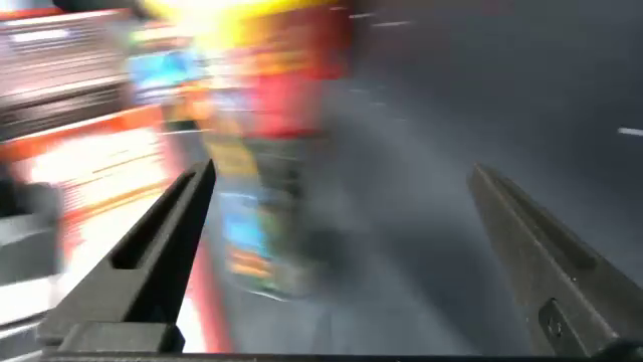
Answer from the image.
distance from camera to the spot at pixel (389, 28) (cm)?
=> 21.8 cm
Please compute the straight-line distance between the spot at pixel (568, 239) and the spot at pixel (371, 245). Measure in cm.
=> 21.2 cm
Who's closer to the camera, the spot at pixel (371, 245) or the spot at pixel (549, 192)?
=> the spot at pixel (549, 192)
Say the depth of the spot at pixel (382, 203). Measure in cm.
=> 28.9 cm
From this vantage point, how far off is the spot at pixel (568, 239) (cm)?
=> 8.2 cm
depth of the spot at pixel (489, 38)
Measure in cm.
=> 16.2 cm
